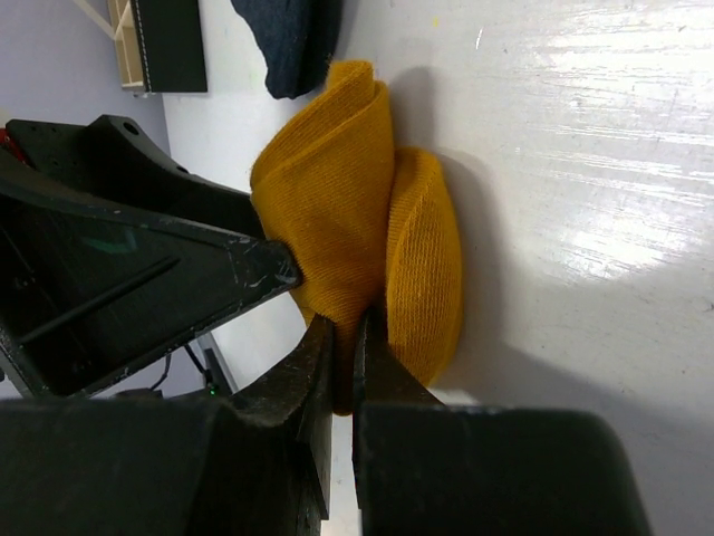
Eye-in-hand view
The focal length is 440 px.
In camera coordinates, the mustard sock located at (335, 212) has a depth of 0.125 m.
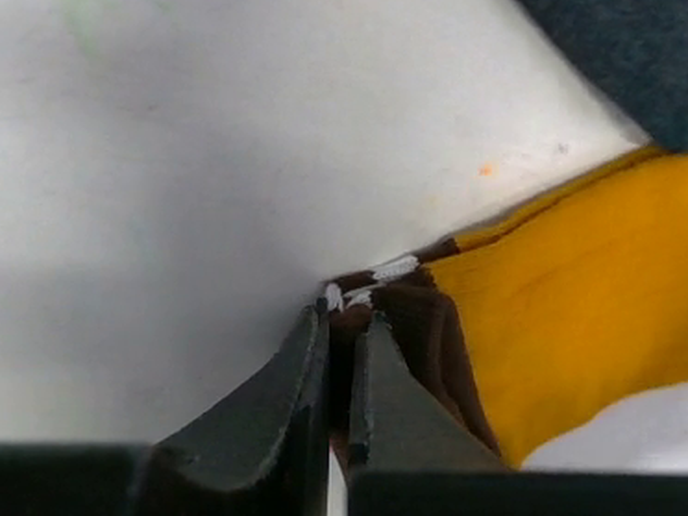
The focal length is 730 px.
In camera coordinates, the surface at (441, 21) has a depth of 0.137 m.
